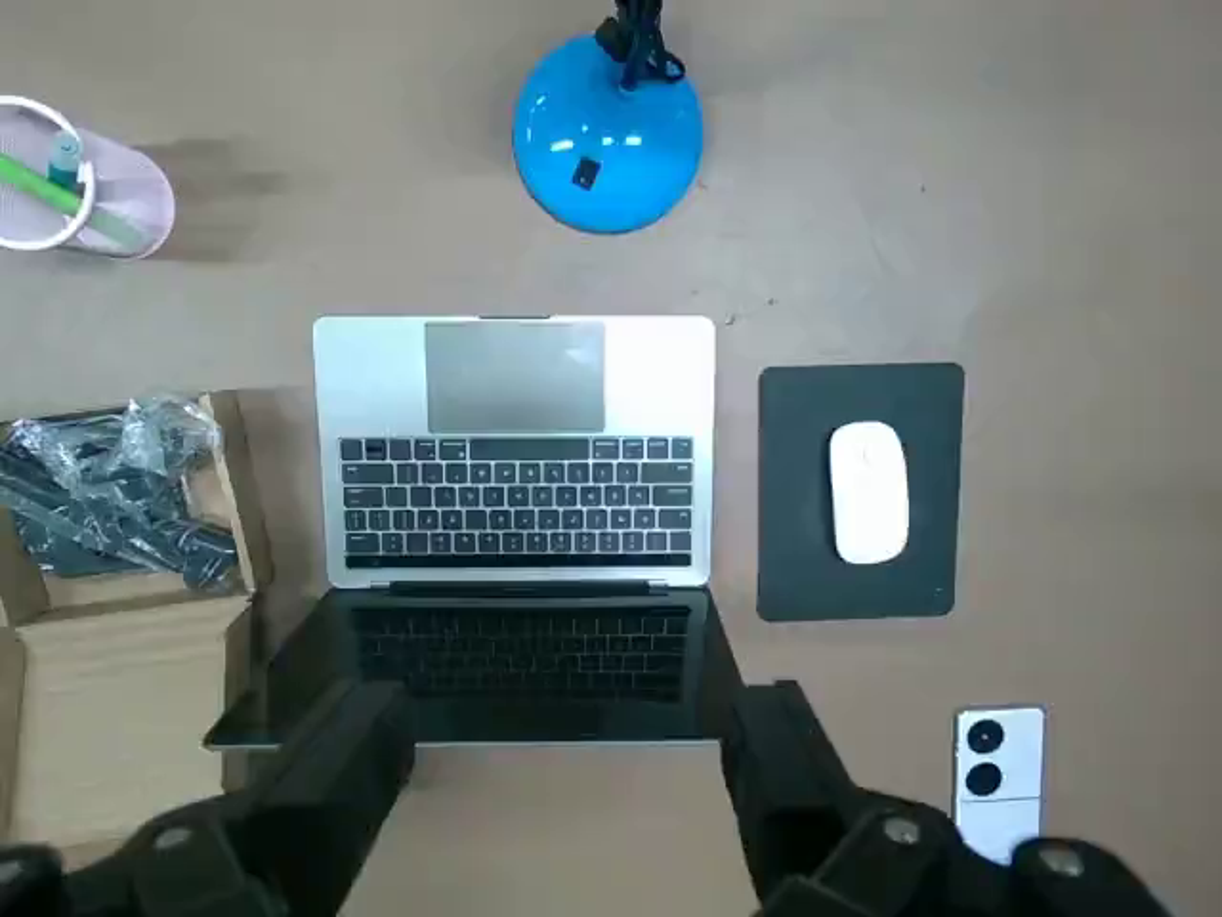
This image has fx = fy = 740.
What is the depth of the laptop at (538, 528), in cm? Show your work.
Real span: about 30.6 cm
Edges: (326, 530), (711, 528)
Span in the image = sqrt((711 - 326)^2 + (530 - 528)^2) = 385 px
Distance from the camera = focal length * real span / span in the image = 740 * 30.6 / 385 = 58.8 cm
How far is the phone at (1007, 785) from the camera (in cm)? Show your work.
Real span: about 7.6 cm
Edges: (956, 784), (1042, 786)
Span in the image = sqrt((1042 - 956)^2 + (786 - 784)^2) = 86 px
Distance from the camera = focal length * real span / span in the image = 740 * 7.6 / 86 = 65.4 cm
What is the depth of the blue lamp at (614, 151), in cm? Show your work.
Real span: about 13.8 cm
Edges: (571, 41), (643, 224)
Span in the image = sqrt((643 - 571)^2 + (224 - 41)^2) = 197 px
Distance from the camera = focal length * real span / span in the image = 740 * 13.8 / 197 = 51.8 cm
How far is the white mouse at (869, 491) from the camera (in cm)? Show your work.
Real span: about 11.1 cm
Edges: (864, 423), (875, 562)
Span in the image = sqrt((875 - 864)^2 + (562 - 423)^2) = 139 px
Distance from the camera = focal length * real span / span in the image = 740 * 11.1 / 139 = 59.1 cm
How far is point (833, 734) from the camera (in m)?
0.626
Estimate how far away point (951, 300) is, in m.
0.572
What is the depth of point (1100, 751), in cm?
63.3
